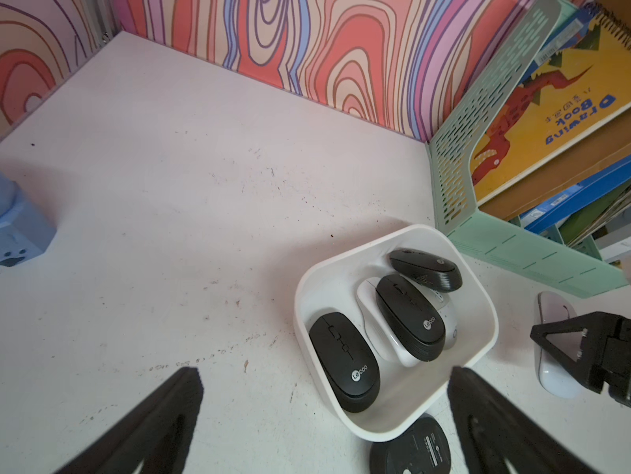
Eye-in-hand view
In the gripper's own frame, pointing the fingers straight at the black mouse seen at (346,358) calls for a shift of 25 mm right and 149 mm down.
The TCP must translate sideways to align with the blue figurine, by 267 mm left.
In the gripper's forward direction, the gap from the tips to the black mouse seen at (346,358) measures 132 mm.
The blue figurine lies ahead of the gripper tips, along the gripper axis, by 143 mm.
